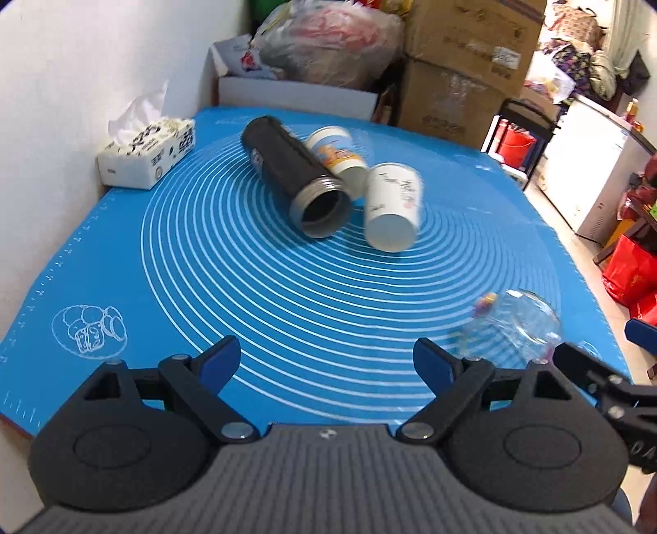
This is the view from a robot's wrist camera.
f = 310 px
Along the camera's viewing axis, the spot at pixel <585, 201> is 138 centimeters out.
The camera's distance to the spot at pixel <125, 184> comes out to 32 centimeters.
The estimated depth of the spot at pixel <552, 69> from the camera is 57 centimeters.
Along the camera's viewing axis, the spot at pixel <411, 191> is 30 centimeters out.
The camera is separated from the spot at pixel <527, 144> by 185 centimeters.
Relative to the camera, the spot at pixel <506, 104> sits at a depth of 63 centimeters.
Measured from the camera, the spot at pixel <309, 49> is 57 centimeters away.
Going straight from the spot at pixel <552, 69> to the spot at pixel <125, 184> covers 107 centimeters.
